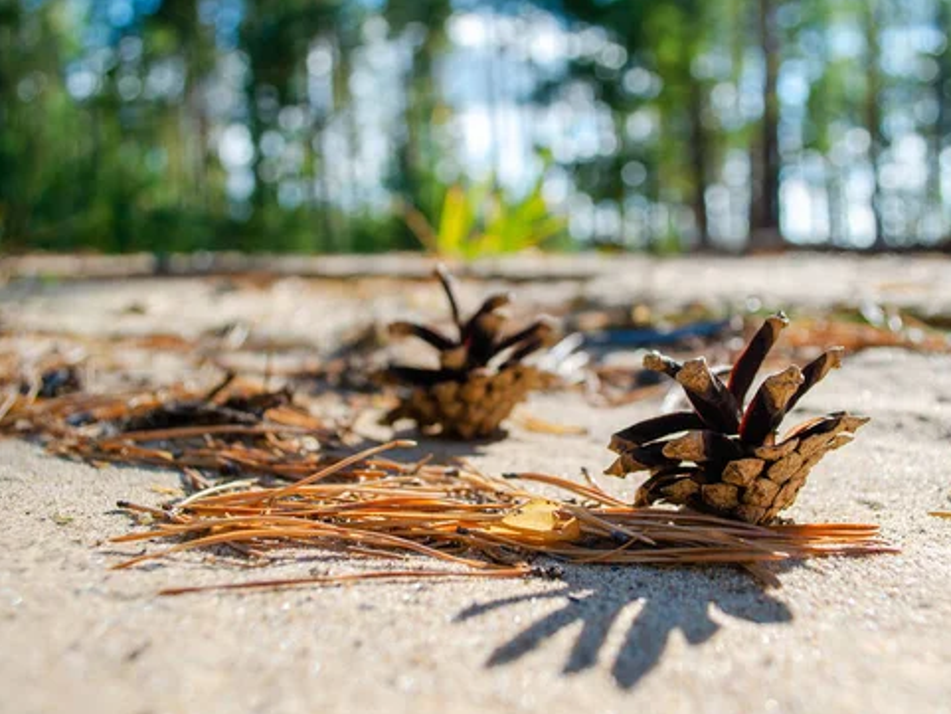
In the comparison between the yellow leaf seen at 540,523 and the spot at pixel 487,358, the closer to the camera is the yellow leaf seen at 540,523.
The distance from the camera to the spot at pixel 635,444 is 8.5 inches.
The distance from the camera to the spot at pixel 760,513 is 8.4 inches.
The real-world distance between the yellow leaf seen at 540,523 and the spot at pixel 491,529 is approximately 0.3 inches.
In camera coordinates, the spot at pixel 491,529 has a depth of 8.2 inches.
